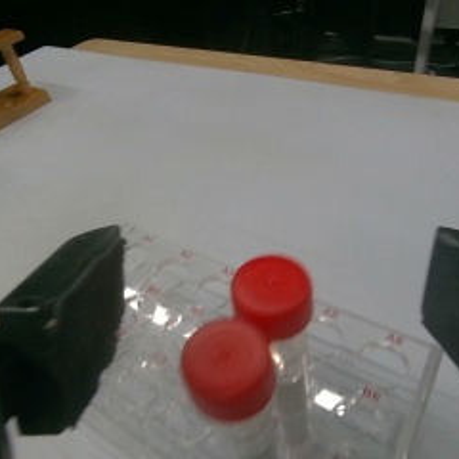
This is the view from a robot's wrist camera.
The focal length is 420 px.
**Question:** In the real world, how wide is the red screw cap at (226,362)?
**Answer:** 0.020 m

**Question:** Give the depth of the red screw cap at (226,362) relative to the camera.
**Answer:** 0.089 m

